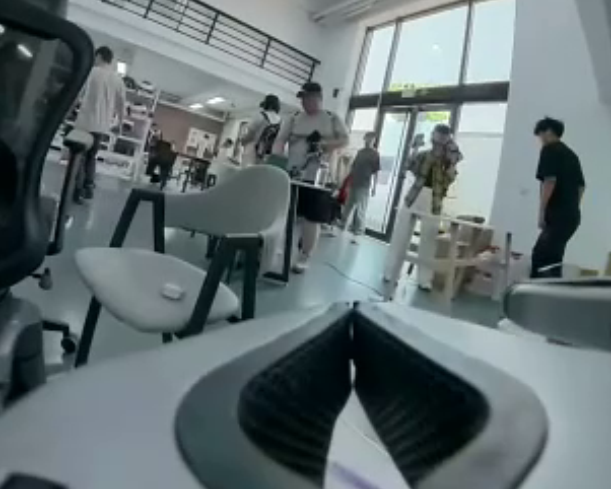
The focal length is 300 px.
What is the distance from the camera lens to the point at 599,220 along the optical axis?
239.1cm

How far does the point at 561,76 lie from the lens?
2.410m

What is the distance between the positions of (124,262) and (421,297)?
2330 millimetres

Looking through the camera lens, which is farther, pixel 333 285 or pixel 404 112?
pixel 404 112

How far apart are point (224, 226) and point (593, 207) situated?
11.743 feet

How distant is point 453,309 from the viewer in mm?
2438

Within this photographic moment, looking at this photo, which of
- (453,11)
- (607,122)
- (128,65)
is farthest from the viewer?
(128,65)

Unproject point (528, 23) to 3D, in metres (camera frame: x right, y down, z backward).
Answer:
(2.836, -2.665, -2.540)

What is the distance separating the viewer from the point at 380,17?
176.65 inches

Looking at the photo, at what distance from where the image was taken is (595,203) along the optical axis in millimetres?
2399

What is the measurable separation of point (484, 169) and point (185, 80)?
5085 mm

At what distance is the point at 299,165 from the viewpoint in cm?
227.7

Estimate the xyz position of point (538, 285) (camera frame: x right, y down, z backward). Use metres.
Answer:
(0.122, 0.029, -0.140)

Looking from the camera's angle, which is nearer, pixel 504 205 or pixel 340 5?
pixel 504 205

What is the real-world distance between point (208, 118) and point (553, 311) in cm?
599.5

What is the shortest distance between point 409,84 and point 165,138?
4.389 meters

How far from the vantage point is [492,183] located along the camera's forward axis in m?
3.475

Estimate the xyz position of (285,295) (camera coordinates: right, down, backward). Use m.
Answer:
(-0.136, 0.340, -2.123)

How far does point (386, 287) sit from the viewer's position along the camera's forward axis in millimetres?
2733

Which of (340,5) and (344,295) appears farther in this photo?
(340,5)

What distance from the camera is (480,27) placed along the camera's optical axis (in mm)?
3293

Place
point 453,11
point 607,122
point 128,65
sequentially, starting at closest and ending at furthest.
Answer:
point 607,122
point 453,11
point 128,65

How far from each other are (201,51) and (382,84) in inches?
128.99
